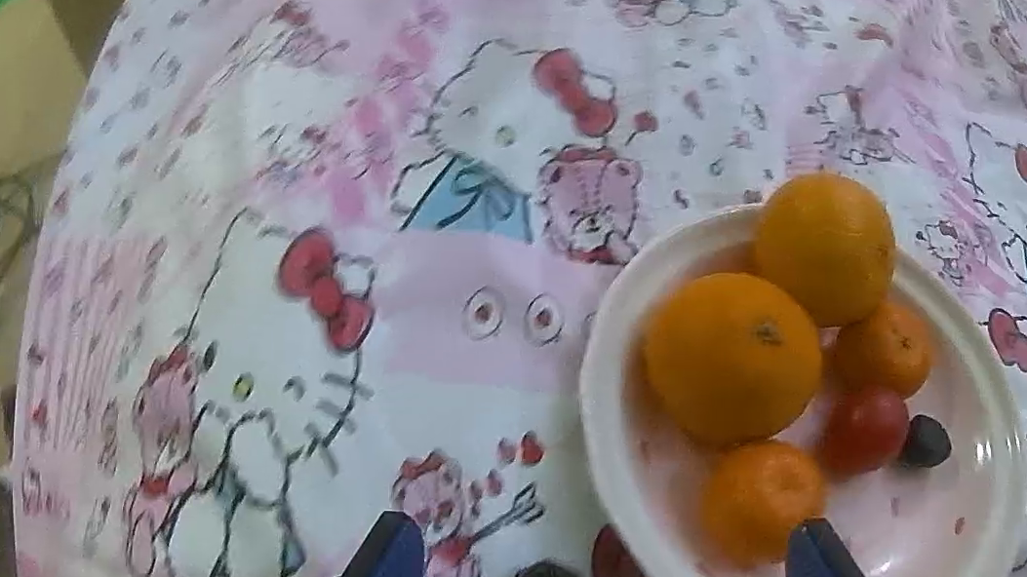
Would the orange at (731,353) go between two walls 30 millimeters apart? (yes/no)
No.
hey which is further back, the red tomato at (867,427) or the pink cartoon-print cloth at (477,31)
pink cartoon-print cloth
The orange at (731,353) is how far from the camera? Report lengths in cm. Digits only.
19.2
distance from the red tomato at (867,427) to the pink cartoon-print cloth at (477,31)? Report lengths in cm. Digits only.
27.6
